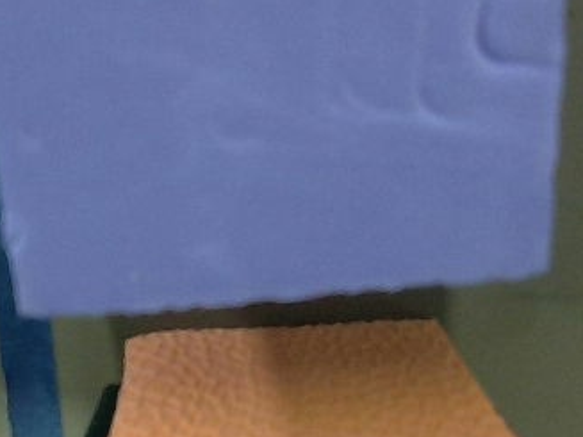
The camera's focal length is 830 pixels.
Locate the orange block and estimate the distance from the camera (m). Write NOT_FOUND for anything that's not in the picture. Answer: <309, 421>, 0.126 metres
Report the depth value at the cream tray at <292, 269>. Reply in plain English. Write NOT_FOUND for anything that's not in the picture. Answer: NOT_FOUND
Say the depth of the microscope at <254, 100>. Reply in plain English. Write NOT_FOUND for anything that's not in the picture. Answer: NOT_FOUND
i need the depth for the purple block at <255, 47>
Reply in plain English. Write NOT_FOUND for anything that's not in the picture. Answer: 0.084 metres from the camera.
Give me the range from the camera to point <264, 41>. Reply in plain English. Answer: The camera is 0.084 metres from point <264, 41>.
